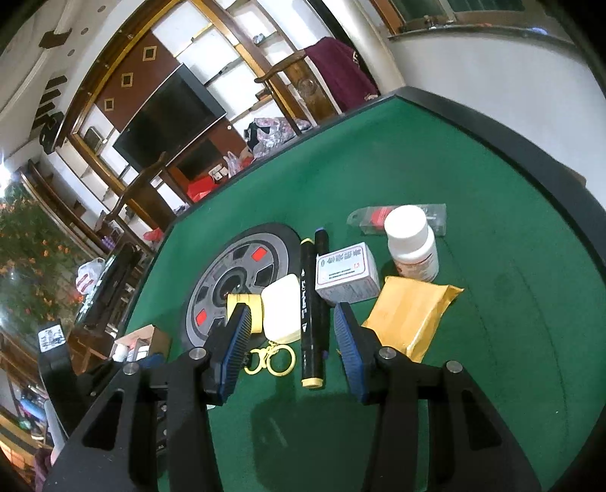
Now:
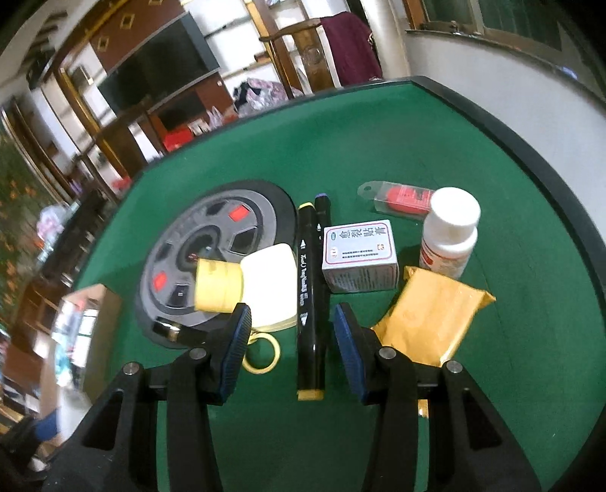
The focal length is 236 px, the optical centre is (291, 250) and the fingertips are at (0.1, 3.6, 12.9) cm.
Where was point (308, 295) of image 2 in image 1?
[306, 310]
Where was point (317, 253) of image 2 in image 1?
[314, 277]
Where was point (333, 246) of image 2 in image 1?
[322, 271]
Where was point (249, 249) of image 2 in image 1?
[269, 282]
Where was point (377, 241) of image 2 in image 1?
[354, 261]
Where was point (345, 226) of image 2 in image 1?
[331, 253]
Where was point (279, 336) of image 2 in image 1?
[294, 346]
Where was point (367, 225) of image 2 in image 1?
[348, 249]
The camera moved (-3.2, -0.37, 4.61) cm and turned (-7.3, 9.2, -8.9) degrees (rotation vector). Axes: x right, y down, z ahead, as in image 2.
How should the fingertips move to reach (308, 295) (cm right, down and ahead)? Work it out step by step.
Match in image 1: (306, 310)
Lens distortion: small
With the camera's turn undone = (306, 310) rotated by (7.3, -9.2, 8.9) degrees = (261, 278)
Disparity in x = 261 − 308 = -47 px
Pixels from centre = 261 − 291 = -30 px
Depth = (focal length × move right − pixels from centre × move ahead) / disparity = (236 × (-3.2) − (-30) × 4.61) / (-47) = (-755.2 − (-138.3)) / (-47) = -616.9 / (-47) = 13.1 cm
Right of the camera = (x − centre x) × depth / focal length = (308 − 291) × 13.1 / 236 = 0.9 cm
Down from the camera = (y − centre y) × depth / focal length = (295 − 250) × 13.1 / 236 = 2.5 cm
Offset = (right, down, depth) − fingertips = (0.9, 2.5, 13.1) − (0.1, 3.6, 12.9) = (0.8, -1.1, 0.2) cm
Between the fingers? maybe
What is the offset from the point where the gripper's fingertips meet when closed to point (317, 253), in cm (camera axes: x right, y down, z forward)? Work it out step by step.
Match in image 1: (314, 277)
Lens distortion: small
With the camera's turn undone = (314, 277) rotated by (7.3, -9.2, 8.9) degrees = (274, 247)
Disparity in x = 274 − 317 = -43 px
Pixels from centre = 274 − 291 = -17 px
Depth = (focal length × move right − pixels from centre × move ahead) / disparity = (236 × (-3.2) − (-17) × 4.61) / (-43) = (-755.2 − (-78.37)) / (-43) = -676.83 / (-43) = 15.7 cm
Right of the camera = (x − centre x) × depth / focal length = (317 − 291) × 15.7 / 236 = 1.7 cm
Down from the camera = (y − centre y) × depth / focal length = (253 − 250) × 15.7 / 236 = 0.2 cm
Offset = (right, down, depth) − fingertips = (1.7, 0.2, 15.7) − (0.1, 3.6, 12.9) = (1.6, -3.4, 2.8) cm
Between the fingers? no
